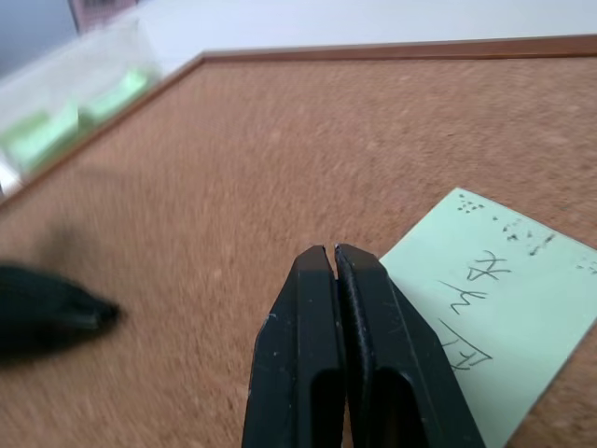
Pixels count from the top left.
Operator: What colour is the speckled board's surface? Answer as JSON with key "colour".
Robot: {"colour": "brown"}
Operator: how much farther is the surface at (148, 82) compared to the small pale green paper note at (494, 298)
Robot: approx. 0.229 metres
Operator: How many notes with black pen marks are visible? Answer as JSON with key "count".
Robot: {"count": 1}
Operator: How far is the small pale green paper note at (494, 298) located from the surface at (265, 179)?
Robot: approx. 0.101 metres
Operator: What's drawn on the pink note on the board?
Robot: The note is pale green, with black pen marks.
